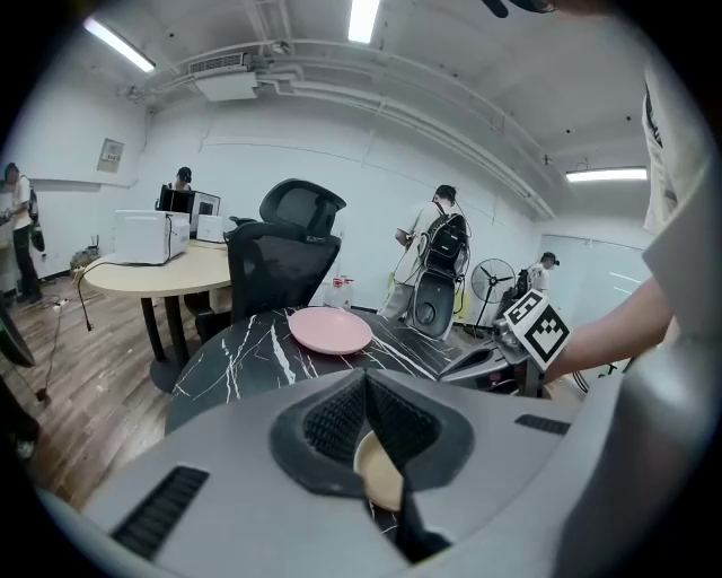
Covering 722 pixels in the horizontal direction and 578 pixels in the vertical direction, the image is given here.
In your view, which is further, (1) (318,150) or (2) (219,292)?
(1) (318,150)

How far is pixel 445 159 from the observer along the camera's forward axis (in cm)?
213.0

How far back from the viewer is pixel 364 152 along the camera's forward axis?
1.987 meters

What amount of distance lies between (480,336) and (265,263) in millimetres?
3386

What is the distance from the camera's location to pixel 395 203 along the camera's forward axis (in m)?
2.232

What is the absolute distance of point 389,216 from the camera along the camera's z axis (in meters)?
2.268

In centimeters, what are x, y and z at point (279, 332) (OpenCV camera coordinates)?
(-23.3, 12.3, 44.5)

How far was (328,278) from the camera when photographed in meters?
2.103

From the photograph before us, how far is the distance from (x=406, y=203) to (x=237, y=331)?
248.9cm

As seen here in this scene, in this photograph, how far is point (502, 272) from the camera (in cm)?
260.0

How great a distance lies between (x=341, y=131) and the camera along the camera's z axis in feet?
6.100

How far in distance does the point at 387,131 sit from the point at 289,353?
115.54 inches

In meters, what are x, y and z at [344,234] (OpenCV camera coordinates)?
(-0.235, -0.747, 2.254)

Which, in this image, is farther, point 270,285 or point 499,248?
point 499,248

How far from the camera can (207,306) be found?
1.906 feet

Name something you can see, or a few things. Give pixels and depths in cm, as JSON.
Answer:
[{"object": "black chair", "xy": [295, 226], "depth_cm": 51.3}]

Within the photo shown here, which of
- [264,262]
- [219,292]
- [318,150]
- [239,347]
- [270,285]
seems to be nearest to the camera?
[239,347]

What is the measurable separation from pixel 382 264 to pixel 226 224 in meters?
1.994
